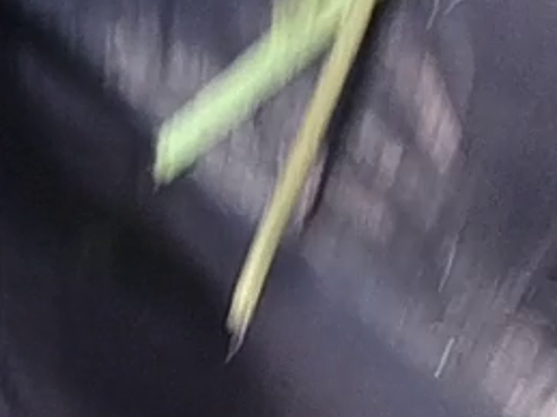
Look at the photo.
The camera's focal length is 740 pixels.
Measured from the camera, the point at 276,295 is 19.4 cm away.
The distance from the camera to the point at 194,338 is 19.6 cm.
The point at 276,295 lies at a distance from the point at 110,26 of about 8.6 cm.
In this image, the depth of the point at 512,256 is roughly 17.7 cm.
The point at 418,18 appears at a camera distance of 17.6 cm.
